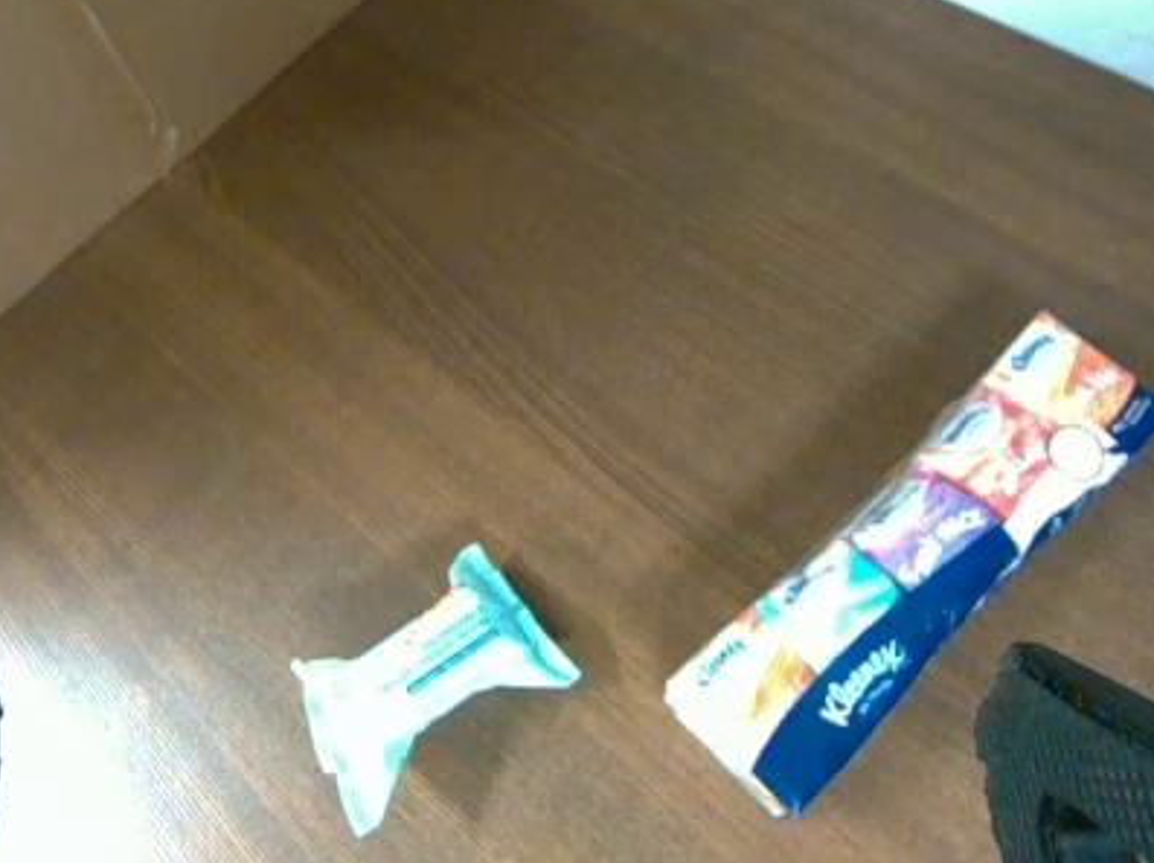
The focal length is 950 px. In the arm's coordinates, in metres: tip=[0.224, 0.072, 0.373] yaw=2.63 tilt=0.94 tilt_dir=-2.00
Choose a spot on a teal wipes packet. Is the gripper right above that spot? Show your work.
Teal wipes packet: at (475, 646)
Where the gripper would land: (607, 825)
Gap right in the picture: about -0.059 m
Gap up in the picture: about 0.074 m
Picture right, in the arm's axes = (cos(yaw), sin(yaw)) = (cos(2.63), sin(2.63)) = (-0.872, 0.490)
Picture up, in the arm's axes = (-sin(yaw), cos(yaw)) = (-0.490, -0.872)
Move = gap right * picture right + gap up * picture up = -0.059 * (-0.872, 0.490) + 0.074 * (-0.490, -0.872) = (0.015, -0.093) m
New position = tip + move = (0.224, 0.072) + (0.015, -0.093) = (0.239, -0.021) m
Length of the move = sqrt(0.015^2 + (-0.093)^2) = 0.094 m
Lined up (within 0.02 m)? 0.094 >= 0.02, so no
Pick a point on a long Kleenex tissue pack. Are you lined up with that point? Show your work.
Long Kleenex tissue pack: at (786, 690)
Where the gripper would land: (607, 825)
Gap right in the picture: about 0.078 m
Gap up in the picture: about 0.051 m
Picture right, in the arm's axes = (cos(yaw), sin(yaw)) = (cos(2.63), sin(2.63)) = (-0.872, 0.490)
Picture up, in the arm's axes = (-sin(yaw), cos(yaw)) = (-0.490, -0.872)
Move = gap right * picture right + gap up * picture up = 0.078 * (-0.872, 0.490) + 0.051 * (-0.490, -0.872) = (-0.093, -0.006) m
New position = tip + move = (0.224, 0.072) + (-0.093, -0.006) = (0.131, 0.066) m
Length of the move = sqrt((-0.093)^2 + (-0.006)^2) = 0.093 m
Lined up (within 0.02 m)? 0.093 >= 0.02, so no
